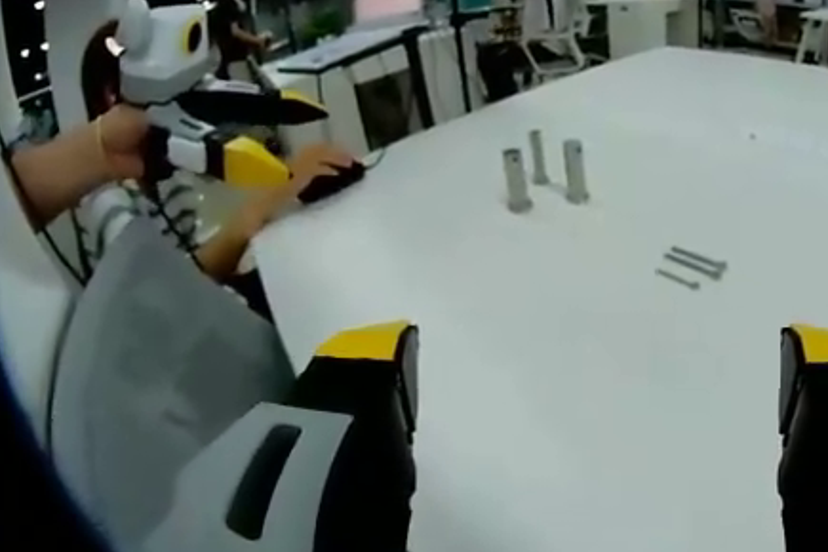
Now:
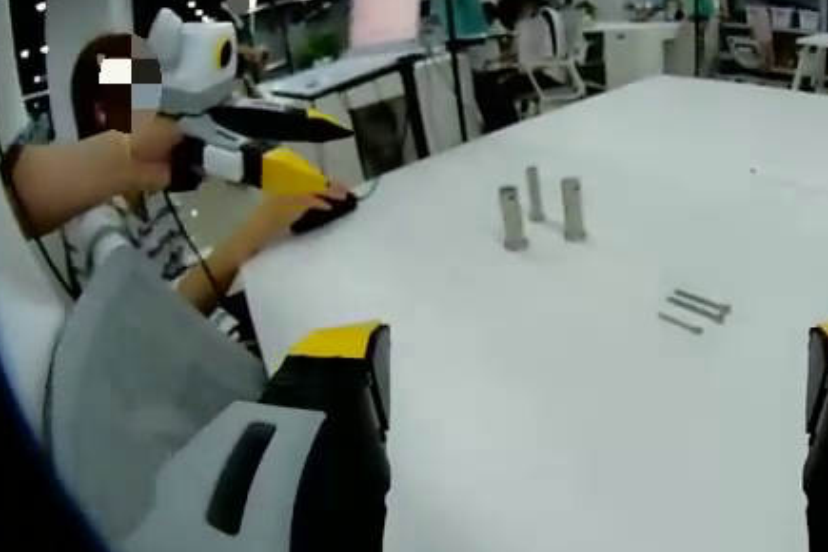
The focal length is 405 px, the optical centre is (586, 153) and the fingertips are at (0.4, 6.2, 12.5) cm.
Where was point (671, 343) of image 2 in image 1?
[667, 299]
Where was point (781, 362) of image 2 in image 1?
[774, 320]
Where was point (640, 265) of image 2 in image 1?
[639, 225]
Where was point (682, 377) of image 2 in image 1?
[678, 331]
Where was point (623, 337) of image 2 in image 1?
[622, 293]
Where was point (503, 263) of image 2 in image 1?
[507, 225]
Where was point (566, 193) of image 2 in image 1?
[568, 155]
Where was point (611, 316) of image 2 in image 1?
[611, 273]
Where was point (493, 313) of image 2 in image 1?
[498, 271]
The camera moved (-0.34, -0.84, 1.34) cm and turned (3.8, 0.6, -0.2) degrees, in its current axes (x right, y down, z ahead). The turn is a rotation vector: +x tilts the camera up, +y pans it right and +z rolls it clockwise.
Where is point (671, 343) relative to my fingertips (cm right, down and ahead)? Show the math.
Match in image 1: (667, 299)
Lens distortion: too large to triangulate
Depth ≈ 26.7 cm
Right of the camera ≈ 6.2 cm
Down from the camera ≈ 13.8 cm
From the fingertips = (right, down, depth) - fingertips = (6.2, 13.8, 26.7) - (0.4, 6.2, 12.5) = (5.8, 7.6, 14.2) cm
Would closing now pinch that exact spot? no
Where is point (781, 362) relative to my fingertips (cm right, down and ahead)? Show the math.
Match in image 1: (774, 320)
Lens distortion: too large to triangulate
Depth ≈ 23.3 cm
Right of the camera ≈ 13.7 cm
Down from the camera ≈ 14.7 cm
From the fingertips = (right, down, depth) - fingertips = (13.7, 14.7, 23.3) - (0.4, 6.2, 12.5) = (13.3, 8.5, 10.8) cm
Would closing now pinch that exact spot? no
